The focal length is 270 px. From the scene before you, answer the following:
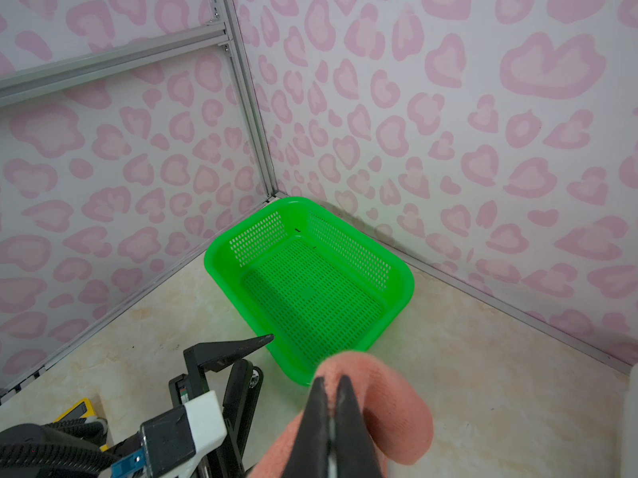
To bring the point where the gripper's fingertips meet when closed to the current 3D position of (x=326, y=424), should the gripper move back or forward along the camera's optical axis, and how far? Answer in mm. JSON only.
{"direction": "back", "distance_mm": 22}

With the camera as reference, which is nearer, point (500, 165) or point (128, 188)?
point (500, 165)

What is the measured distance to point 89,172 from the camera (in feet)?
1.752

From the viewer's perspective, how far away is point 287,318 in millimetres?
528

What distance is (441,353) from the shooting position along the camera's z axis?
45.7 centimetres

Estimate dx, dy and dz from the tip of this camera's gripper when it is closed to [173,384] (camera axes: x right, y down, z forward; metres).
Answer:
(-0.136, 0.075, 0.157)

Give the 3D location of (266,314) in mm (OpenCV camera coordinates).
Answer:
(-104, 141, 541)

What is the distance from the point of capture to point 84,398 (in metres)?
0.465

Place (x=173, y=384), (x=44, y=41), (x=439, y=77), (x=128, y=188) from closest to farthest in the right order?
(x=173, y=384) → (x=439, y=77) → (x=44, y=41) → (x=128, y=188)

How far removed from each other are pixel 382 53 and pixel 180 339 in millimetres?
605

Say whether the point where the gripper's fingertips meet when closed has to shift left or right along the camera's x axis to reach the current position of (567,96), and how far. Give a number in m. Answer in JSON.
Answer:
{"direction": "right", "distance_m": 0.298}

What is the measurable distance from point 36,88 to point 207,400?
53.1 centimetres

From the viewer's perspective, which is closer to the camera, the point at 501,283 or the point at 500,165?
the point at 500,165

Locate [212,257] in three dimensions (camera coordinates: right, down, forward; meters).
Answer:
(-0.210, 0.034, 0.538)

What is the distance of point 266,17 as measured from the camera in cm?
54.0

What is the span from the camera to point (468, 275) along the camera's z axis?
54.9 centimetres

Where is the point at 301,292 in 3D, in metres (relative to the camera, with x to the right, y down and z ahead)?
(-0.036, 0.105, 0.566)

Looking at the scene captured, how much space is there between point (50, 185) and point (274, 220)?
0.406m

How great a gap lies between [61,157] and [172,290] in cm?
30.3

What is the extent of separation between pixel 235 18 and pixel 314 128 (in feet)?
0.882

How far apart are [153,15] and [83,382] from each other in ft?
2.110

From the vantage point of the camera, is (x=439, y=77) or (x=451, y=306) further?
(x=451, y=306)

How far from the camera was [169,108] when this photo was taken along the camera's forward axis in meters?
0.591

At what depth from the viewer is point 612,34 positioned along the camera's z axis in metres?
0.264

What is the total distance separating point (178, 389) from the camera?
250mm

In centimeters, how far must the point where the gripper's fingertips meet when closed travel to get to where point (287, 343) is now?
42.5

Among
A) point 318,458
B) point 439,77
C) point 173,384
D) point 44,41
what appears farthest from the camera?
point 44,41
